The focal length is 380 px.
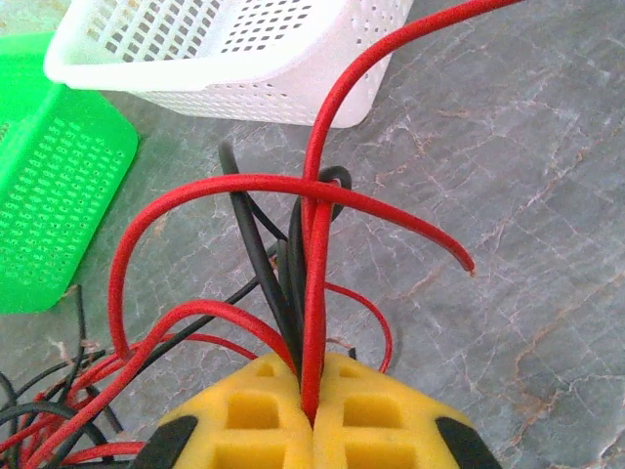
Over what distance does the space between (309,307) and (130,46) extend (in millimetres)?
336

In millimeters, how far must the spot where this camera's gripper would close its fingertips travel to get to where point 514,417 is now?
116

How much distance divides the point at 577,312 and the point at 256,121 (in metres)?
0.25

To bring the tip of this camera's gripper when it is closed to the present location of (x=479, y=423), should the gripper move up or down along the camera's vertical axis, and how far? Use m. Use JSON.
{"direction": "down", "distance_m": 0.049}

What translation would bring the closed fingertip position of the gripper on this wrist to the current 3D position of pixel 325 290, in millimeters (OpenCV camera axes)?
(5, 0, 132)

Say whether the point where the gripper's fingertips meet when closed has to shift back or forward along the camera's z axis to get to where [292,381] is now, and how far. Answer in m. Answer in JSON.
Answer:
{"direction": "back", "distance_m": 0.017}

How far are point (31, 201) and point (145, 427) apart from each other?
190 millimetres

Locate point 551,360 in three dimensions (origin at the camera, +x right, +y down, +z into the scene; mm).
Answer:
(100, 55, 162)

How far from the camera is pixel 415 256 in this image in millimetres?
206

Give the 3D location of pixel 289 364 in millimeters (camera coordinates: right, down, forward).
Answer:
(-6, 27, 78)

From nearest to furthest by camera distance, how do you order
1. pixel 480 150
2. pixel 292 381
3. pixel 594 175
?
pixel 292 381 < pixel 594 175 < pixel 480 150

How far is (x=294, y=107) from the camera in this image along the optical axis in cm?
21.7

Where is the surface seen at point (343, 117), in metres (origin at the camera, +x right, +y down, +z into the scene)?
(0.016, -0.069, 0.232)

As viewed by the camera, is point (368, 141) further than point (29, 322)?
No

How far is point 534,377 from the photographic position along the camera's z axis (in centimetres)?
16.2

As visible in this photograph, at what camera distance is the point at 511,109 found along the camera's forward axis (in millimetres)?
207

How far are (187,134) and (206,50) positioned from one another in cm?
8.3

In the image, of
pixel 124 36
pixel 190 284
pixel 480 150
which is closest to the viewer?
pixel 480 150

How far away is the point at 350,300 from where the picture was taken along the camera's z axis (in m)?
0.21

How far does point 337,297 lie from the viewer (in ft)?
0.72

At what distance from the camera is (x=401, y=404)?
0.07m

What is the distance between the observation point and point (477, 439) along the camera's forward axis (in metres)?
0.06

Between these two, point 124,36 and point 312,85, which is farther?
point 124,36

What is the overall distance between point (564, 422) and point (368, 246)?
0.392ft

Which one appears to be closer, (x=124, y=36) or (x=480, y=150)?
(x=480, y=150)

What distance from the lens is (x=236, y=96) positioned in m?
0.22

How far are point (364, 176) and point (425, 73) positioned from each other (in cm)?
7.7
